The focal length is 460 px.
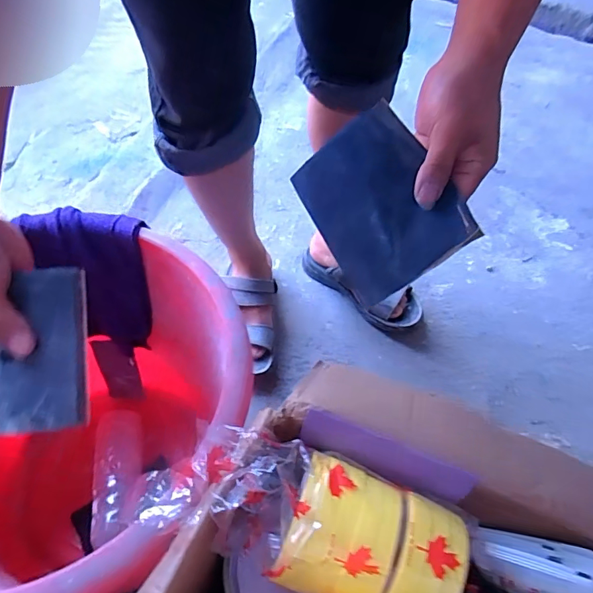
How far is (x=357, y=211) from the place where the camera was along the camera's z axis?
0.392 meters

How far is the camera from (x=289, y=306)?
2.924 feet

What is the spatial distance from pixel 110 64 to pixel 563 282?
1392 millimetres

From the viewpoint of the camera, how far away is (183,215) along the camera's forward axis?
3.294 feet

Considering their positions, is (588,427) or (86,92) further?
(86,92)

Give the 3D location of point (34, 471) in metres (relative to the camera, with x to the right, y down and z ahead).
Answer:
(-0.368, 0.246, 0.649)

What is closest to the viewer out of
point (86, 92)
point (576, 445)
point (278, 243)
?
point (576, 445)

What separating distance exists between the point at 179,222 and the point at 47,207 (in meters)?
0.311

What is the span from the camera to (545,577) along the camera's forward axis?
35.6cm

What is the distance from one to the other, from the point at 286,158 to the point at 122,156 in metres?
0.390

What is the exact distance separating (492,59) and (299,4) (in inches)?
13.22

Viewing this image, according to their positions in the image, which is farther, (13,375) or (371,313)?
(371,313)

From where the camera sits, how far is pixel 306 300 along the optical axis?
900 mm

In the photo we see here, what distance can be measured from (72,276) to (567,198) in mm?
1107

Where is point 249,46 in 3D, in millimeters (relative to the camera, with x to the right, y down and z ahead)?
(-55, -294, 543)

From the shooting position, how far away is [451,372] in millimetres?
829

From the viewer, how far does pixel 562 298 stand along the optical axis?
921mm

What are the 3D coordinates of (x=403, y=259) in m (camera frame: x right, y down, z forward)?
(0.087, -0.030, 0.378)

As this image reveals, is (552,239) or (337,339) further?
(552,239)

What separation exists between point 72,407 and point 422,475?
0.286 metres

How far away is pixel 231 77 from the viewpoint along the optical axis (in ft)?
1.756

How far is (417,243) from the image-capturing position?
372mm

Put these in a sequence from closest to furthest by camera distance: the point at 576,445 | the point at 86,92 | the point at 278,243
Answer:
the point at 576,445 → the point at 278,243 → the point at 86,92
